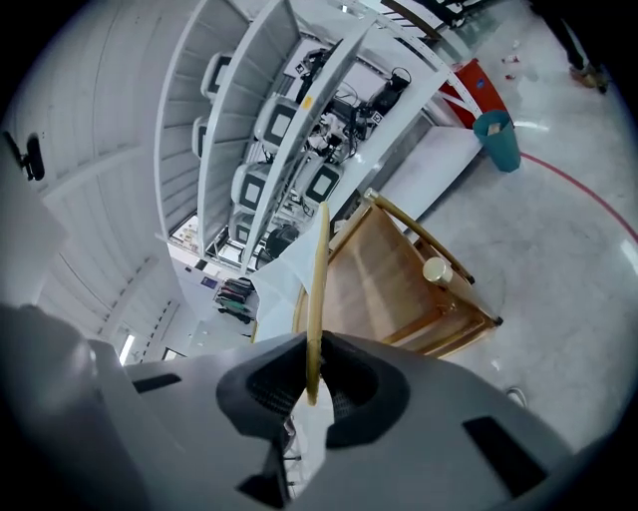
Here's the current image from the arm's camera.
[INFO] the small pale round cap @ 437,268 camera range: 4.7 in
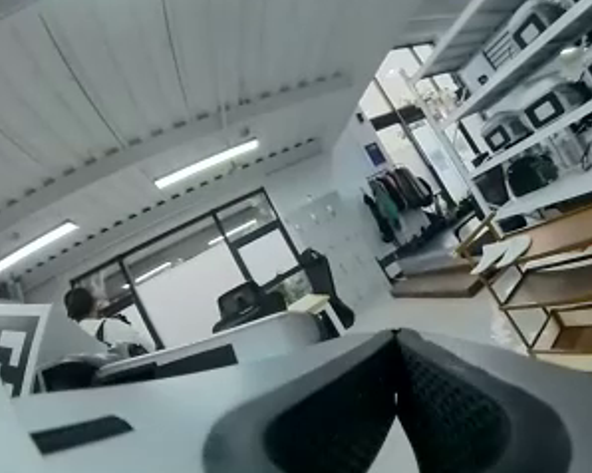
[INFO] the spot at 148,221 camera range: 186.2 in
